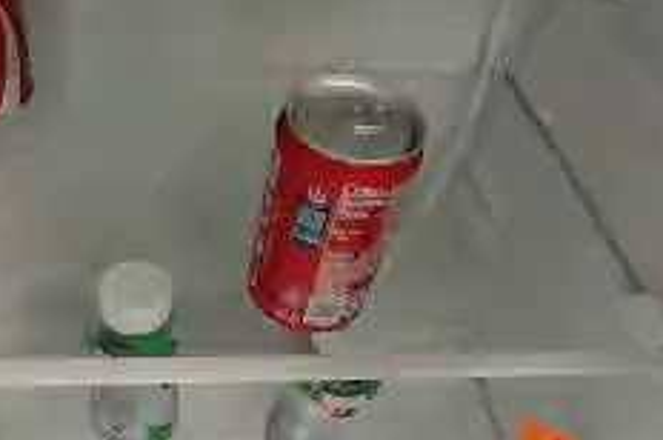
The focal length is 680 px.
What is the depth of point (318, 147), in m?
0.246
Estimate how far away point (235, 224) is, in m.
0.571
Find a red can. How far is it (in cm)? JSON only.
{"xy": [347, 135], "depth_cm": 25.1}
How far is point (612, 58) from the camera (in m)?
0.380
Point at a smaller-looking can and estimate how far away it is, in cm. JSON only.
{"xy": [310, 418], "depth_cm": 40.2}
